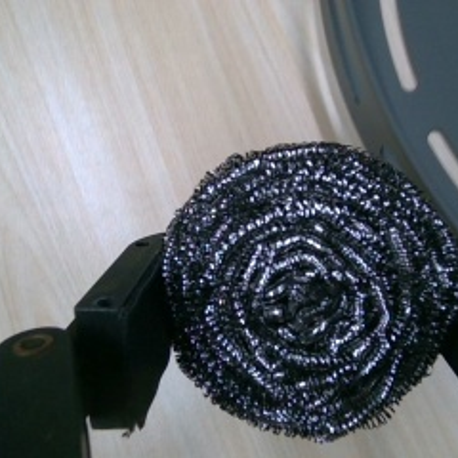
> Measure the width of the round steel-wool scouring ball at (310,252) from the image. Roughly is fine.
Approx. 6 cm
